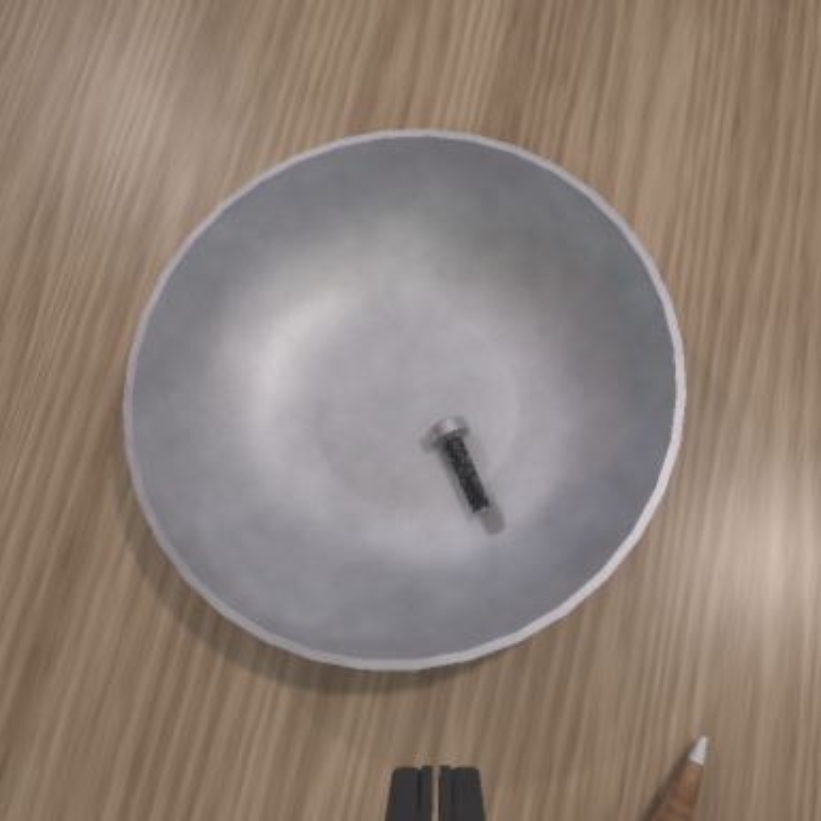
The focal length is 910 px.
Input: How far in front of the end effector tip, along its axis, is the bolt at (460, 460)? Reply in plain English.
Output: 17.1 cm ahead.
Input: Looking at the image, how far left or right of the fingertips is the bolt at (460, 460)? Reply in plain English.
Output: Looks like 0.7 cm to the right.
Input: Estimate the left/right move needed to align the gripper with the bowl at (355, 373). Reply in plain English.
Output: Just about 3.2 cm to the left.
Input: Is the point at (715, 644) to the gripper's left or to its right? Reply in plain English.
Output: The point at (715, 644)? right.
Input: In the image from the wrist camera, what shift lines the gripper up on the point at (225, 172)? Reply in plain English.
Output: Go 9.0 cm to the left and 10.8 cm up.
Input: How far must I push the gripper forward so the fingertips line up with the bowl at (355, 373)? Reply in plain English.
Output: Around 20.5 cm forward.
